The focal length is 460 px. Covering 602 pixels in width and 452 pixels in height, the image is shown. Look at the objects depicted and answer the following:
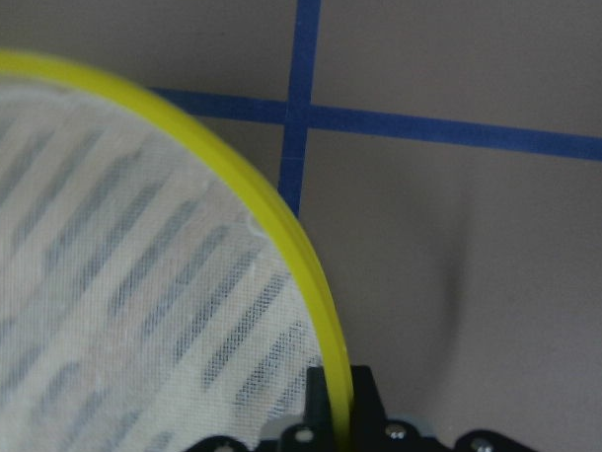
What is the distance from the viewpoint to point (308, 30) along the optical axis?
0.190 meters

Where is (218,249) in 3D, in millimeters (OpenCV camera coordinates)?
(-28, 8, 157)

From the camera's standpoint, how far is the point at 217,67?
0.191m

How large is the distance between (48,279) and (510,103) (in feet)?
0.630

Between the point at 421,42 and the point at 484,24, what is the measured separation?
0.027m

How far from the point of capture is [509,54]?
0.188 m

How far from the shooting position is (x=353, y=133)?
0.625ft

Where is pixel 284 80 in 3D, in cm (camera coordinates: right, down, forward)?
(-0.7, -6.1, 19.1)

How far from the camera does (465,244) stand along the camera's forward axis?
0.623 ft

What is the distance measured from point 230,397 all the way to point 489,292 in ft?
0.370

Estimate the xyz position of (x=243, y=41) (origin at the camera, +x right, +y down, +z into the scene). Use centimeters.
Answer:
(-2.4, -7.7, 19.1)

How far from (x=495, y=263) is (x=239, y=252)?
0.108 metres

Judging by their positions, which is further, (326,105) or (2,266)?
(326,105)

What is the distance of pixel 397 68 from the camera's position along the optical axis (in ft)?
0.622

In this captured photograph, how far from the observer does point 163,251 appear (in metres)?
0.160

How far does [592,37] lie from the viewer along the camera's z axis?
0.614 feet

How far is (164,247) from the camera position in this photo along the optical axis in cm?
16.0

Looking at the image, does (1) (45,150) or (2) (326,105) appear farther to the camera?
(2) (326,105)

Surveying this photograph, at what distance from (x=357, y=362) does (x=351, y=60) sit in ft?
0.416

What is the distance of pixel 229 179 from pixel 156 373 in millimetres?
81
